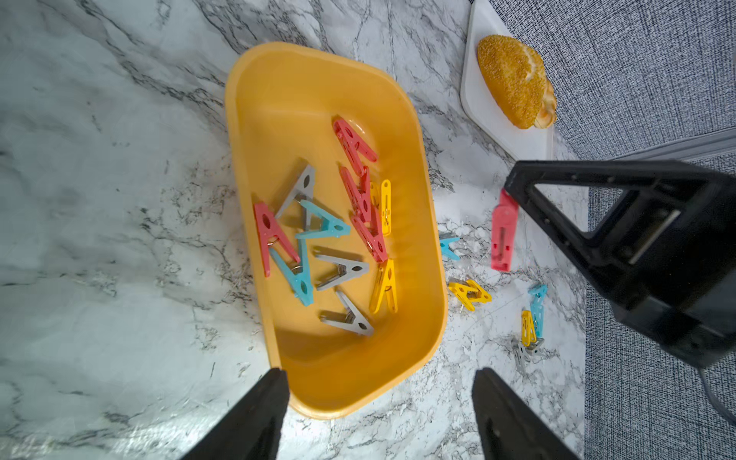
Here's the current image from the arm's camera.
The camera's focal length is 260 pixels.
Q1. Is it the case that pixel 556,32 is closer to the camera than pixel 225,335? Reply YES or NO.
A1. NO

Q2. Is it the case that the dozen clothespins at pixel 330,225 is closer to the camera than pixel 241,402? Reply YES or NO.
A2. NO

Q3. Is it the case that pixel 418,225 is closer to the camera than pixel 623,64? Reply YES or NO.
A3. YES

